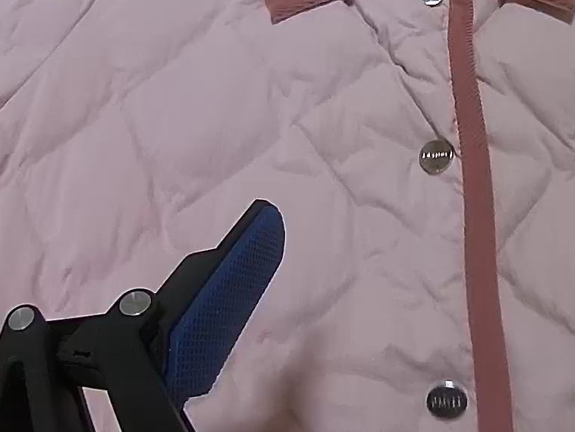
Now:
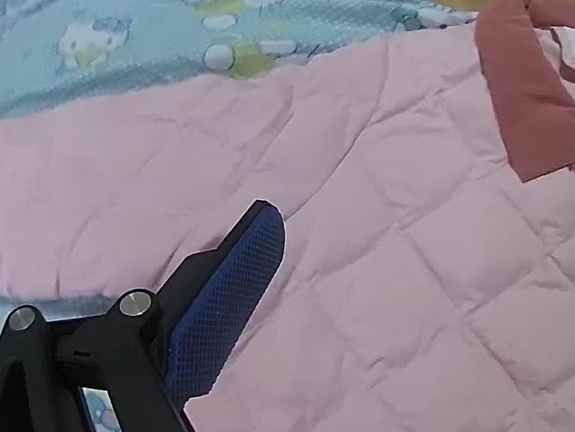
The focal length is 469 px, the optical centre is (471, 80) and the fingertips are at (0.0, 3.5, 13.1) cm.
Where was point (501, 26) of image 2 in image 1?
out of view
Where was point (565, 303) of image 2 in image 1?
[313, 197]
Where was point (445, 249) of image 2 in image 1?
[159, 121]
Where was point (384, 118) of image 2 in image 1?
out of view
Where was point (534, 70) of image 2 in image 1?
out of view
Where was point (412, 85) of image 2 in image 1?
out of view
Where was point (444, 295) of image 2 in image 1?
[153, 182]
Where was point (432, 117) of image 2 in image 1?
out of view
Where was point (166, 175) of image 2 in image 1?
out of view
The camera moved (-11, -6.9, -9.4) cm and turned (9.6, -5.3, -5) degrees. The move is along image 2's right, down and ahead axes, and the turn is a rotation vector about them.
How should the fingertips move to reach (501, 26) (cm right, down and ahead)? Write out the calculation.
Match in image 1: out of view, so can't triangulate
Estimated depth ≈ 38.5 cm
Right of the camera = (x - centre x) · depth / focal length = (501 - 471) · 38.5 / 469 = 2.5 cm
Down from the camera = (y - centre y) · depth / focal length = (26 - 80) · 38.5 / 469 = -4.4 cm
From the fingertips = (right, down, depth) - fingertips = (2.5, -4.4, 38.5) - (0.0, 3.5, 13.1) = (2.5, -7.9, 25.4) cm
Between the fingers? no
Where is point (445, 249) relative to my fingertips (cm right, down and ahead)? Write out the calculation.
Match in image 1: (159, 121)
Lens distortion: too large to triangulate
Estimated depth ≈ 27.7 cm
Right of the camera ≈ -1.6 cm
Down from the camera ≈ 10.5 cm
From the fingertips = (right, down, depth) - fingertips = (-1.6, 10.5, 27.7) - (0.0, 3.5, 13.1) = (-1.6, 7.0, 14.6) cm
Between the fingers? no
